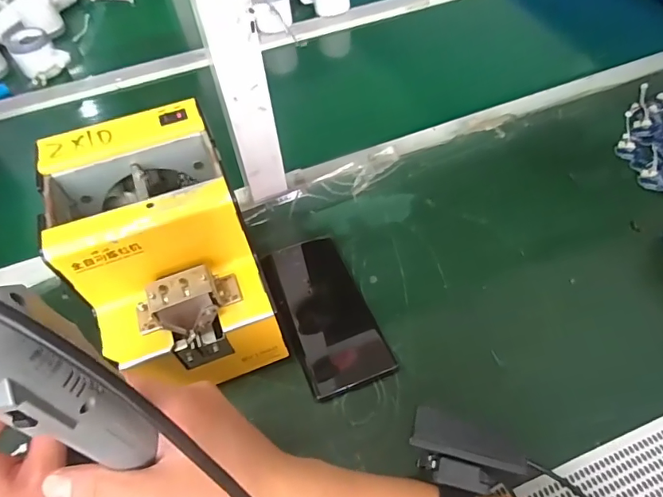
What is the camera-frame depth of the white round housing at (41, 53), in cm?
68.3
